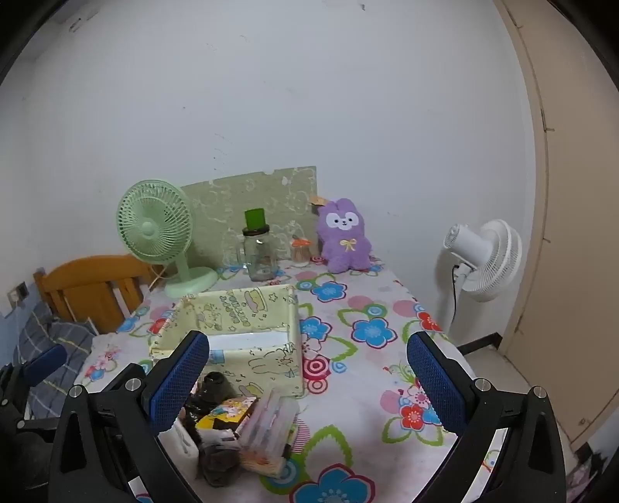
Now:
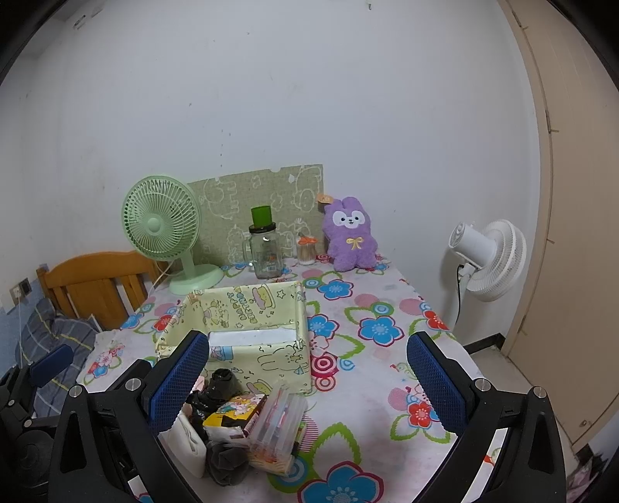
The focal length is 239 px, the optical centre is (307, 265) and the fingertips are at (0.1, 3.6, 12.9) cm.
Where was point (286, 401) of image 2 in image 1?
[277, 404]
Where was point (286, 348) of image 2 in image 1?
[276, 351]
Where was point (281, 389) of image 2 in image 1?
[273, 392]
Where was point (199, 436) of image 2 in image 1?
[191, 438]
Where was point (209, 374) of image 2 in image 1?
[202, 377]
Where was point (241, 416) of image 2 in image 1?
[232, 419]
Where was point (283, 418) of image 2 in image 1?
[274, 421]
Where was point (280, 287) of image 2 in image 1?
[272, 290]
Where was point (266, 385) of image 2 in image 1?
[258, 388]
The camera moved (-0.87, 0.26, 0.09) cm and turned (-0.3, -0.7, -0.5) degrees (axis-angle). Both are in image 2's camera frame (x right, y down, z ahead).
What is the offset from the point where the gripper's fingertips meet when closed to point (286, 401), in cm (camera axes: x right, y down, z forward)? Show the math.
Match in image 1: (277, 404)
Lens distortion: too large to triangulate
Depth by eye: about 25.5 cm
Right of the camera: about -2.5 cm
Down from the camera: about 16.6 cm
Offset = (right, down, depth) - fingertips = (-2.5, 16.6, 25.5) - (0.1, 3.6, 12.9) = (-2.6, 13.0, 12.6) cm
Between the fingers? no
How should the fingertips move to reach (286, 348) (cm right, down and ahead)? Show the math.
Match in image 1: (276, 351)
Lens distortion: small
Corrected for the turn = (276, 351) rotated by (0.3, 0.7, 0.5) degrees = (278, 349)
Shift in x = 278 - 286 = -8 px, too small to triangulate
Depth by eye: about 25.6 cm
Right of the camera: about -2.4 cm
Down from the camera: about 9.3 cm
Offset = (right, down, depth) - fingertips = (-2.4, 9.3, 25.6) - (0.1, 3.6, 12.9) = (-2.5, 5.7, 12.7) cm
Between the fingers? no
